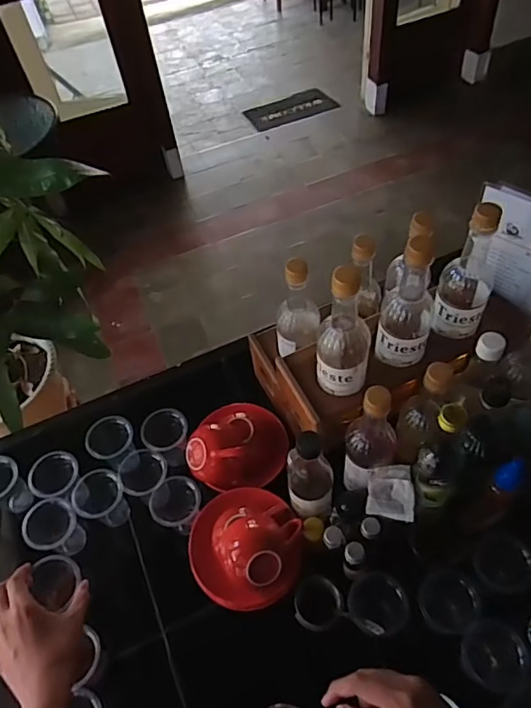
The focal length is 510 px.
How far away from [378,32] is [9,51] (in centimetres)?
161.9

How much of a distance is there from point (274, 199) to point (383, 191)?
0.562 metres

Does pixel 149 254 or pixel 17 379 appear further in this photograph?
pixel 149 254

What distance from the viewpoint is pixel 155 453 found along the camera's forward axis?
76.2cm

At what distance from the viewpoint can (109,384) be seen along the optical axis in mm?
2106

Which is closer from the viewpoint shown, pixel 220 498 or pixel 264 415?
pixel 220 498

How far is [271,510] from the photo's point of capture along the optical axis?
758 millimetres

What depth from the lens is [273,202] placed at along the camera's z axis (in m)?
2.639

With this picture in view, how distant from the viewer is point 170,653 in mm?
708

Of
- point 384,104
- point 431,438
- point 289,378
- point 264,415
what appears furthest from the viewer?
point 384,104

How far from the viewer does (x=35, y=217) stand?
39.66 inches

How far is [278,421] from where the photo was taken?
85.1cm

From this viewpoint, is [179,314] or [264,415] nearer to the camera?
[264,415]

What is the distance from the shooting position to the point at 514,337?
30.25 inches

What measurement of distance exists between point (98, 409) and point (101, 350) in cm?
11.8

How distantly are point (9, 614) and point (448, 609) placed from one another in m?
0.556

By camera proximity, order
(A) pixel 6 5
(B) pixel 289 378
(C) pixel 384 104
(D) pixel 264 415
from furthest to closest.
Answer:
1. (C) pixel 384 104
2. (A) pixel 6 5
3. (D) pixel 264 415
4. (B) pixel 289 378

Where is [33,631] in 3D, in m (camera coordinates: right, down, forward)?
(-0.252, 0.300, 0.557)

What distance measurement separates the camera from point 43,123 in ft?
6.123

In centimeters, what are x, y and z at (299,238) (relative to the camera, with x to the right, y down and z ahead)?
(16.1, -55.1, 245.1)

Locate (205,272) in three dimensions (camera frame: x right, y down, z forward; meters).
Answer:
(-0.258, -0.352, 2.219)

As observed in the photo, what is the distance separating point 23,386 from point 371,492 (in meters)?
0.957

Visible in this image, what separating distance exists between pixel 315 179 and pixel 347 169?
0.163 metres
